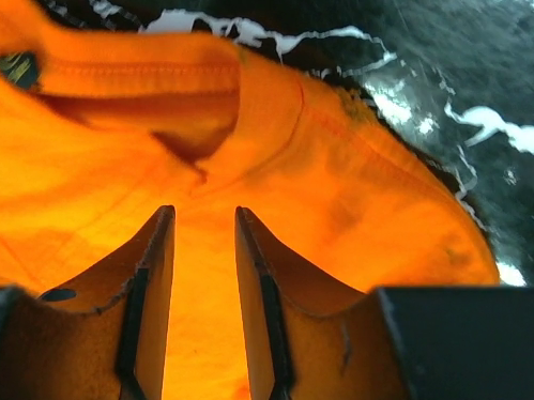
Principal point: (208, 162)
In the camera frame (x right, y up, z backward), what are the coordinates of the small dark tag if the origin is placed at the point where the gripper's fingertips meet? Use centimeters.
(-6.2, 5.1, 1.0)

